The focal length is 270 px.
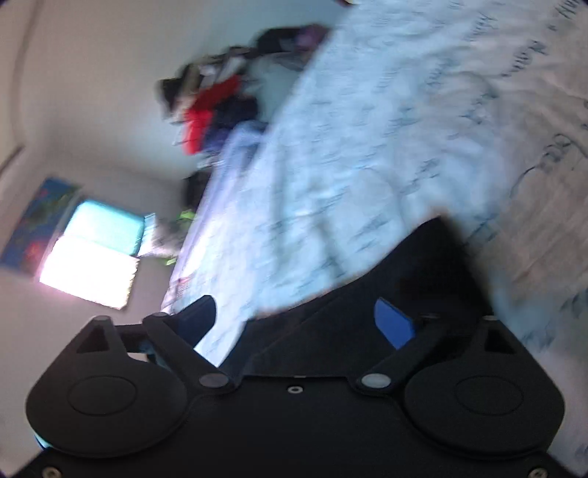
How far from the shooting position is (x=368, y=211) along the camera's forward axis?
24.9 cm

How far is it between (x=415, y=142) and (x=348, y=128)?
0.421 ft

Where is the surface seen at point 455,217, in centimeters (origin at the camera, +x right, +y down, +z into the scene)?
(10.6, -1.6, 16.3)

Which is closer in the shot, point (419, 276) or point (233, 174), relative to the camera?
point (419, 276)

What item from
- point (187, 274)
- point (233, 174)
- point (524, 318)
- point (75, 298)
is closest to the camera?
point (524, 318)

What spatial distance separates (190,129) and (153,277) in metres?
1.440

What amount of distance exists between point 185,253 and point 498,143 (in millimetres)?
1691

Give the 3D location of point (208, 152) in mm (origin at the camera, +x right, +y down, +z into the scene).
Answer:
(-681, -677, 1945)

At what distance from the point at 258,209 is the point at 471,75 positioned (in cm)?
45.3

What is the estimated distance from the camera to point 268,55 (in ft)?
5.526

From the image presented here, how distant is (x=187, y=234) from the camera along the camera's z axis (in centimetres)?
245.4

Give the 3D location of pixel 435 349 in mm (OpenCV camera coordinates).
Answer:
(41, 32, 70)

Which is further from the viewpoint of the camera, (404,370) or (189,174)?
(189,174)

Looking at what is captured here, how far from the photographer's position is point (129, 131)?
2.346m

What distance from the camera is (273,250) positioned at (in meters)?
0.415

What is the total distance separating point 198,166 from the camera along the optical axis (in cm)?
288.1

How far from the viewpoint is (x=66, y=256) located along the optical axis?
195.8 cm

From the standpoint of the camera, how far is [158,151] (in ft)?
8.639

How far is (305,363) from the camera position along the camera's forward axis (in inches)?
8.85

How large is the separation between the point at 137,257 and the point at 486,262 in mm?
2852

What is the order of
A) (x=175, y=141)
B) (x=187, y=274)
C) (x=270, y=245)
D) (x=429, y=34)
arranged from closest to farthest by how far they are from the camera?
(x=429, y=34), (x=270, y=245), (x=187, y=274), (x=175, y=141)

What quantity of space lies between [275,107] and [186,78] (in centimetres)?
85.2

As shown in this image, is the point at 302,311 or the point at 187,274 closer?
the point at 302,311
